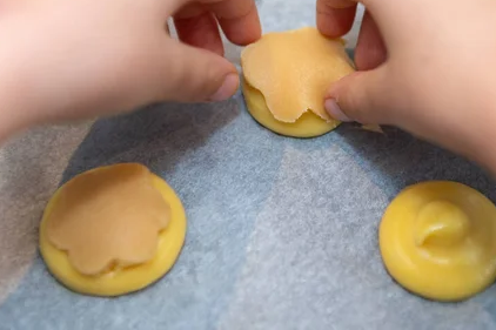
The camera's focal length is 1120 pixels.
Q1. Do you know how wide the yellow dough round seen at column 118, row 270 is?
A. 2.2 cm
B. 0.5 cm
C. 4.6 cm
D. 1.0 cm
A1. C

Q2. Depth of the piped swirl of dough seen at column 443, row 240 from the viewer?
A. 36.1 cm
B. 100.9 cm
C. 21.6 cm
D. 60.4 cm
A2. A

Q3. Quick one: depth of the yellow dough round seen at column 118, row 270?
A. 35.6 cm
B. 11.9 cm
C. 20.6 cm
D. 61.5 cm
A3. A

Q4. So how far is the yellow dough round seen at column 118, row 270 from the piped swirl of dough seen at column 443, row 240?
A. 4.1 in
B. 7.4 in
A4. A

